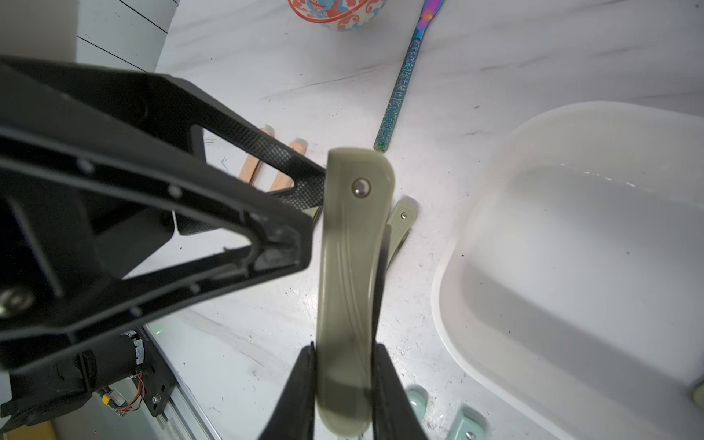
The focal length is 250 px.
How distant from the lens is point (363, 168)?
8.4cm

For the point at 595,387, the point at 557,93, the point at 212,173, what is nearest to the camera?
the point at 212,173

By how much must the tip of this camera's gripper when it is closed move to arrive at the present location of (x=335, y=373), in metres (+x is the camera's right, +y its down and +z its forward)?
(-0.003, 0.000, -0.008)

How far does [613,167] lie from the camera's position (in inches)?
7.09

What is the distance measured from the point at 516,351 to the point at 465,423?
70mm

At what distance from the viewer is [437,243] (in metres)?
0.227

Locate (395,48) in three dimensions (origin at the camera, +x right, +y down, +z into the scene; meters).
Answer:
(0.054, -0.167, 0.257)

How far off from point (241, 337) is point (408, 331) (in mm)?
215

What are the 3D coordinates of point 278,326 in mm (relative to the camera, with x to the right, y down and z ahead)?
(-78, 118, 295)

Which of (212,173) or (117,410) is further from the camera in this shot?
(117,410)

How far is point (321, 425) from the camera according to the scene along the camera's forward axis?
0.259 meters

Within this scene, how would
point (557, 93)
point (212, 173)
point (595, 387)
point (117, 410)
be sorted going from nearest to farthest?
point (212, 173) < point (595, 387) < point (557, 93) < point (117, 410)

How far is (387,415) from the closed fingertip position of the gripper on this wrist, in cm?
3.4

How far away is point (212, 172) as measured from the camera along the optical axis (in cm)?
6.9

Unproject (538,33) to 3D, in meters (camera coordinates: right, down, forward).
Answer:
(0.164, -0.146, 0.206)

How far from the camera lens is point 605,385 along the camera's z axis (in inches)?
6.83

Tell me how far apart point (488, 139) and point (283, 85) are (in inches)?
9.73

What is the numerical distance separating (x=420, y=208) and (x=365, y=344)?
0.171 meters

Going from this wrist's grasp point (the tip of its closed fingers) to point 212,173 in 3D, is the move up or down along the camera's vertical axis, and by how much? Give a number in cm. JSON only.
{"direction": "up", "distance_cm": 6.3}

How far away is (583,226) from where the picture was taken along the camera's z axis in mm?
184

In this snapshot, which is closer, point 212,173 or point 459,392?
point 212,173

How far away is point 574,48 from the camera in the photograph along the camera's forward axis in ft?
0.641

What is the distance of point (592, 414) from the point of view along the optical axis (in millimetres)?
171

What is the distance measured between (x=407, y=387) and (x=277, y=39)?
409 mm

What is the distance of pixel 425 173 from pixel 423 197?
0.072 feet

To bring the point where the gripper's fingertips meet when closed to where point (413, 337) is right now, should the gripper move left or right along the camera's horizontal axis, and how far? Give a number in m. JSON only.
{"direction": "right", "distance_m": 0.065}
